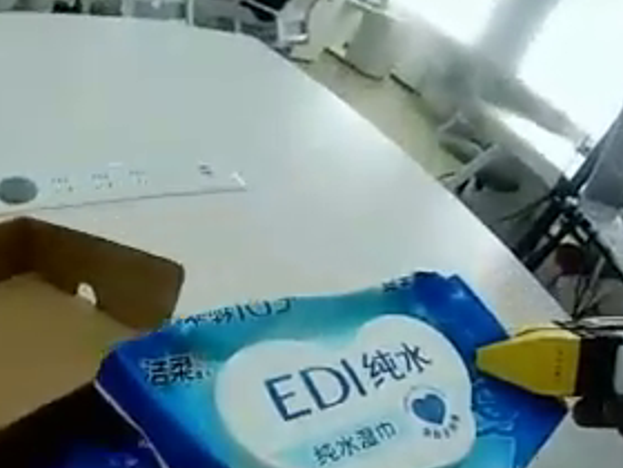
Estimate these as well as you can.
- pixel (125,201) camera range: 408 mm
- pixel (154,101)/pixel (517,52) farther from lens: pixel (517,52)
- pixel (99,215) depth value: 378 mm
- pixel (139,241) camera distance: 377 mm
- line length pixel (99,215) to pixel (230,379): 298 mm
